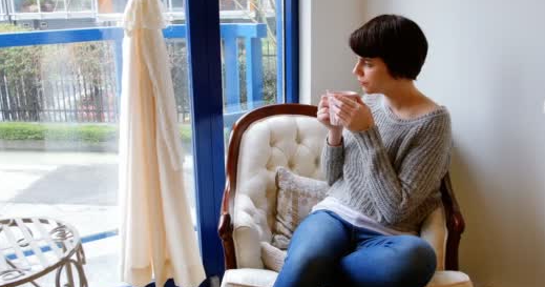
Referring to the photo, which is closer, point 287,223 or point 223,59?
point 287,223

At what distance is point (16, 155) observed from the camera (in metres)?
1.90

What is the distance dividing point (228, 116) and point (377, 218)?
872 millimetres

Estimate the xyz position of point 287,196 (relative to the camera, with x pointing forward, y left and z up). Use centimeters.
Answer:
(183, -5, -18)

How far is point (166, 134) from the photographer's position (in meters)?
1.83

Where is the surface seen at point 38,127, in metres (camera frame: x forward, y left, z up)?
(1.92, 0.85, 0.06)

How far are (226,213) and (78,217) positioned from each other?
757 millimetres

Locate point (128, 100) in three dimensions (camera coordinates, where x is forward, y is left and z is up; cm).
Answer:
(180, 49, 15)

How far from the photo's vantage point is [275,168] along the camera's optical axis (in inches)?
75.1

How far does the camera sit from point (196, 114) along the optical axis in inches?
81.8

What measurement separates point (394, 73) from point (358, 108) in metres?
0.16

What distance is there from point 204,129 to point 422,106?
879 mm

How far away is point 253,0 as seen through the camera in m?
2.20

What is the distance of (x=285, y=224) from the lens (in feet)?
5.92

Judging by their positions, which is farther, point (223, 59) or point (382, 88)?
point (223, 59)

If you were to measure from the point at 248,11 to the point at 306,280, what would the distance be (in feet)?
3.99

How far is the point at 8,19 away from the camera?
1780 millimetres

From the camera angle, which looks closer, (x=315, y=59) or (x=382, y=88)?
(x=382, y=88)

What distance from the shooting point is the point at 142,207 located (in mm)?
1883

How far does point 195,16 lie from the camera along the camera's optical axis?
78.4 inches

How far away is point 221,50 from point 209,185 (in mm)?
544
